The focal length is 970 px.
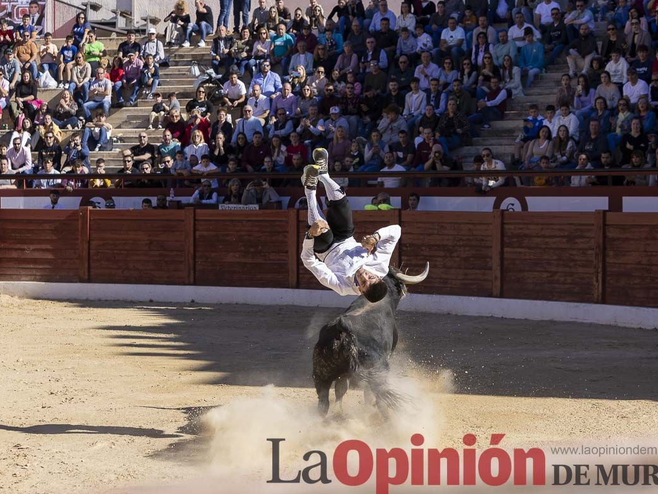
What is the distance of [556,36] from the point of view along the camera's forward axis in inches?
570

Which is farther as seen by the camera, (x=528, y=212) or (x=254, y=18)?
(x=254, y=18)

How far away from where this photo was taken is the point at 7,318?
12225 millimetres

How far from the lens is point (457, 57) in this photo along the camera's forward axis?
580 inches

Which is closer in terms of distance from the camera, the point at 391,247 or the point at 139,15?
the point at 391,247

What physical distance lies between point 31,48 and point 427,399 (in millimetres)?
16192

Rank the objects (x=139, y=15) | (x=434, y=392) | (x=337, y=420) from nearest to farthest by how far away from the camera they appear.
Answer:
1. (x=337, y=420)
2. (x=434, y=392)
3. (x=139, y=15)

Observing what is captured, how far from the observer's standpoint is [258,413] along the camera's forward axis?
6294 millimetres

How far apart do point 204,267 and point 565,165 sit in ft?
17.5

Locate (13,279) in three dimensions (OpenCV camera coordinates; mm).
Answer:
(-4899, 512, 15033)

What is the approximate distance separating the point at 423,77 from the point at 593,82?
2.64 m

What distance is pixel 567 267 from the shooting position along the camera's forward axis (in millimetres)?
11541

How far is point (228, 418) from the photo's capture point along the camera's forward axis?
6.26 m

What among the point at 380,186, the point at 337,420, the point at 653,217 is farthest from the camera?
the point at 380,186

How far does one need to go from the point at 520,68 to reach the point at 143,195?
238 inches

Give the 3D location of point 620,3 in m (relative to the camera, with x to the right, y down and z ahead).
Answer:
(4.17, -3.48, 13.78)

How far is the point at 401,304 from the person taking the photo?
12544 millimetres

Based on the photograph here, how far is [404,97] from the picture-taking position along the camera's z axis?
14.5 m

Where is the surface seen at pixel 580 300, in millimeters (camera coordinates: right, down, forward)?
(2975, 629, 11417)

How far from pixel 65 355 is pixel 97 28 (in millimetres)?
14744

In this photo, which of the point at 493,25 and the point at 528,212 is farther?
the point at 493,25

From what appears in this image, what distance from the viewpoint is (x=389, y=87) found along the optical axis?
1464cm

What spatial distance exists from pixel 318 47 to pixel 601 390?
10.1m
